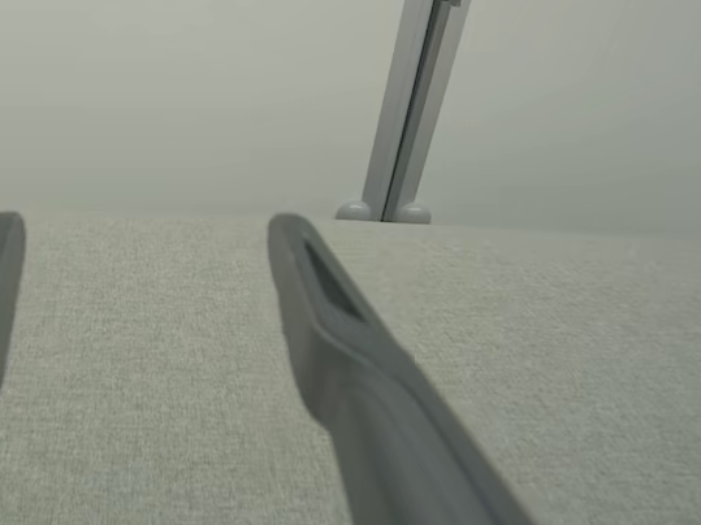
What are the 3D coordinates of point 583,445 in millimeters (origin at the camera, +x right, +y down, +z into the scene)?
(92, 74, 308)

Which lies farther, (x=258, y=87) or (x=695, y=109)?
(x=695, y=109)

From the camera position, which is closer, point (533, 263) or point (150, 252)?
point (150, 252)

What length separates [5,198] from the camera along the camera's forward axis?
27.19 inches

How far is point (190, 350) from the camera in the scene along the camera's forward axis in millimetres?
306

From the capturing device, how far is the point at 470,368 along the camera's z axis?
1.106 ft

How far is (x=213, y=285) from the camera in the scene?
0.365 m

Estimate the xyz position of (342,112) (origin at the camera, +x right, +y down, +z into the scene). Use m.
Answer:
(-0.007, -0.171, 0.738)

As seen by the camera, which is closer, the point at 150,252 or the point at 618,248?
the point at 150,252

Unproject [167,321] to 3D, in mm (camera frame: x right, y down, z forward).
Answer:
(-92, 31, 322)

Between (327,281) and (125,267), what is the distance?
0.975 feet

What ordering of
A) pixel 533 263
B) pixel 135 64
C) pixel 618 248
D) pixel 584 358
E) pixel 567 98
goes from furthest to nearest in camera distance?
pixel 567 98 → pixel 135 64 → pixel 618 248 → pixel 533 263 → pixel 584 358

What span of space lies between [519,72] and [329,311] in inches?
28.95

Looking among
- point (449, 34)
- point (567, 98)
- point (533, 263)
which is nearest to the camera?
point (533, 263)

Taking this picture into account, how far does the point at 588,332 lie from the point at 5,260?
0.350 metres

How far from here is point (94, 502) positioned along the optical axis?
0.223 metres

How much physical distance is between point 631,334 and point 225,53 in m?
0.465

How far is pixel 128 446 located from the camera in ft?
0.816

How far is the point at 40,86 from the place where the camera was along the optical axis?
24.98 inches

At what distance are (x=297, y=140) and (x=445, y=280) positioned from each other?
1.239ft

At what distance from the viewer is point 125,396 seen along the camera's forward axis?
270mm

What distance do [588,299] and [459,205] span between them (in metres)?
0.428

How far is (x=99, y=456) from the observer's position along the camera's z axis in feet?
0.790
